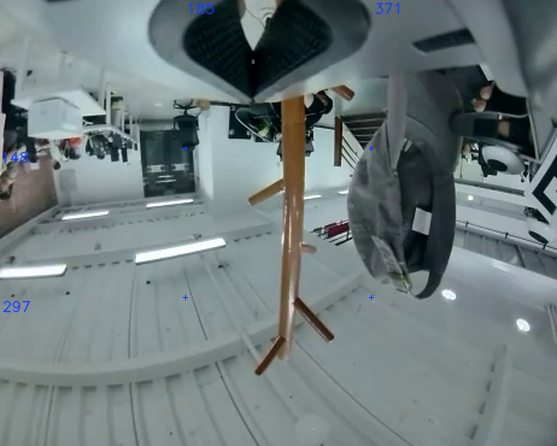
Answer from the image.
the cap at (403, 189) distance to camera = 0.7ft
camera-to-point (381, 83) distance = 6.9ft
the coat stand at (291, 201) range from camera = 0.8ft
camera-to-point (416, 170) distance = 0.7ft
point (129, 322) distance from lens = 4.6ft
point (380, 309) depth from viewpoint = 6.3ft
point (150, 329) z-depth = 4.7ft
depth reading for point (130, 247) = 7.9ft
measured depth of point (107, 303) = 5.0ft
